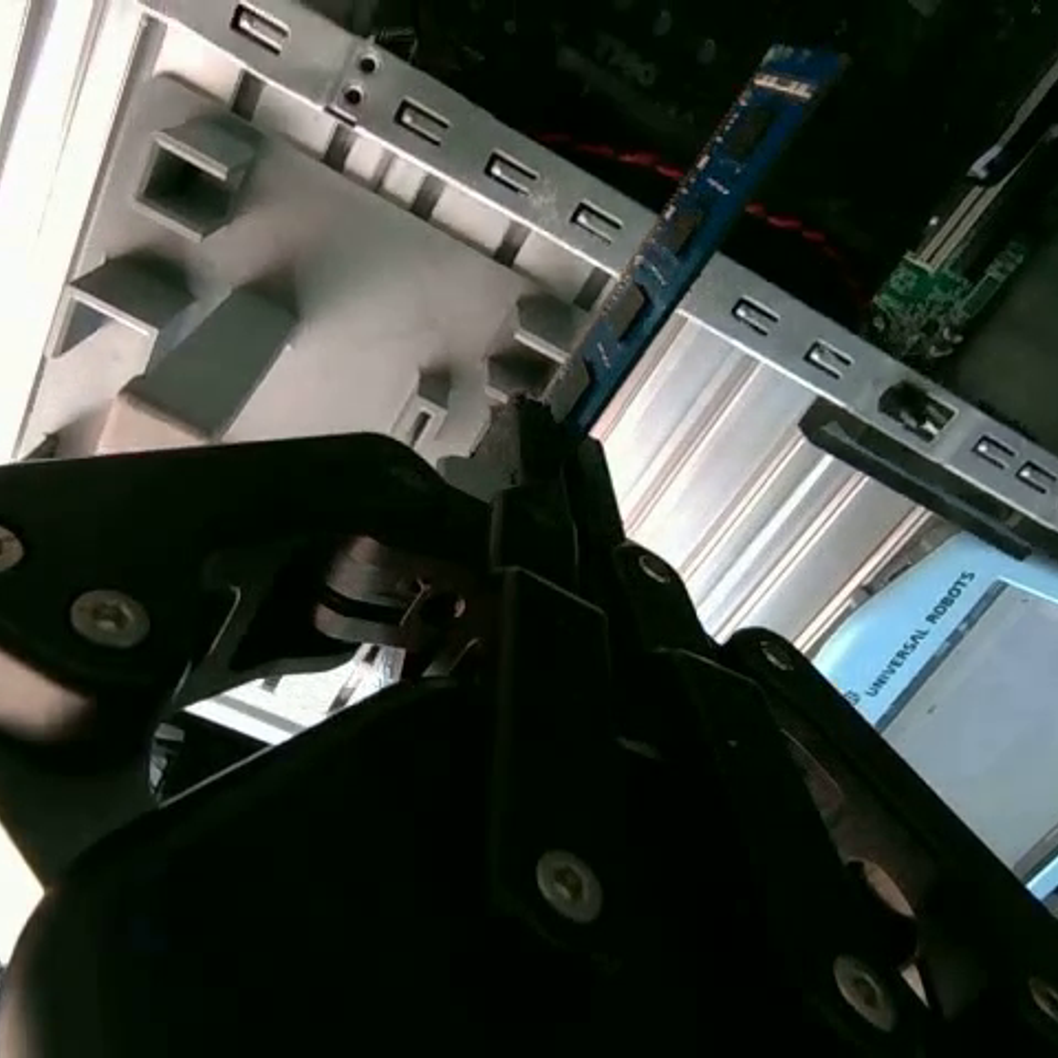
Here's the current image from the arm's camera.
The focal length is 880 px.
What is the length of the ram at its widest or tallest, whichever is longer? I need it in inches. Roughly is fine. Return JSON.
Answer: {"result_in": 3}
